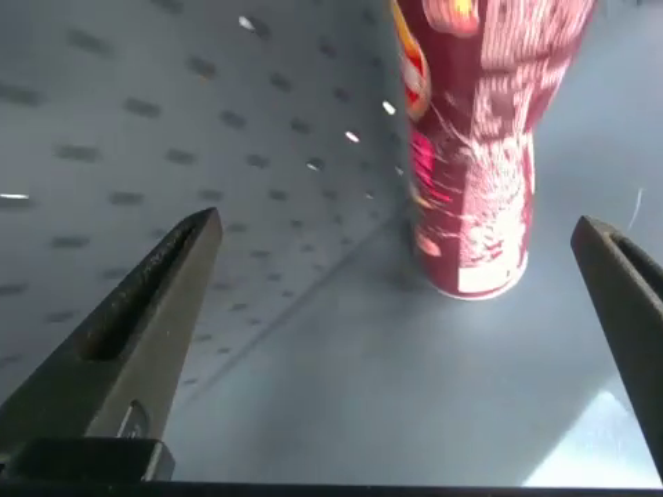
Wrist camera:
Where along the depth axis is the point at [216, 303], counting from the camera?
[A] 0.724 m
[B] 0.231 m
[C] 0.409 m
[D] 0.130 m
B

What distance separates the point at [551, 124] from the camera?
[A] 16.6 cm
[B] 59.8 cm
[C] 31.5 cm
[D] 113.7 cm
C

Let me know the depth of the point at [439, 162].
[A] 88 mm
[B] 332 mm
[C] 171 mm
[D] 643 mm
C

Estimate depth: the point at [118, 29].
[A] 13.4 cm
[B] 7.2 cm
A

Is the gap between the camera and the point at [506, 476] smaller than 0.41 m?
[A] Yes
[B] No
A

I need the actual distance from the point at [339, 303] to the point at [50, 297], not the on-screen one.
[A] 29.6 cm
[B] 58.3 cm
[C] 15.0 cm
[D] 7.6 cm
C

